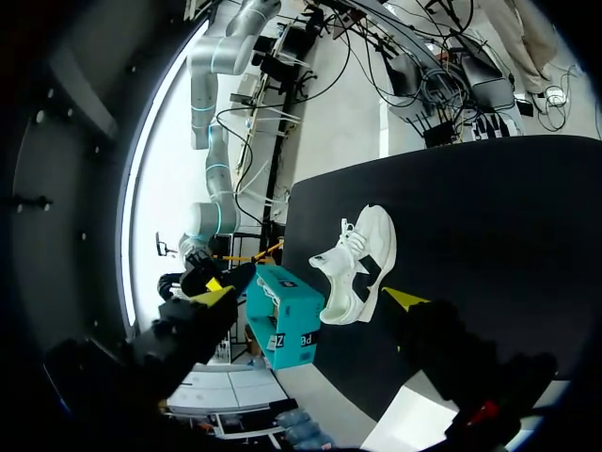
Query: At what distance from the camera does pixel (195, 291) appear? A rough figure will do.
Result: 0.4 m
Query: Tell me how far into the scene pixel (246, 110) sits, measured from the camera. A rough figure will do.
Result: 3.2 m
Query: Is pixel (261, 112) more distant from the camera than 4 m?
Result: no
Query: What's the depth to pixel (302, 72)? A rough figure will do.
Result: 3.1 m
Query: Depth to pixel (340, 53), please. A rough figure will do.
Result: 2.1 m
Query: Is pixel (145, 141) nearer than 1 m to the camera or not?
Result: no
Query: Kindly provide the distance between pixel (145, 141) and pixel (340, 53). A rough figure will do.
Result: 3.3 m
Query: i need the depth for pixel (277, 252)
A rough figure will do.
Result: 2.8 m
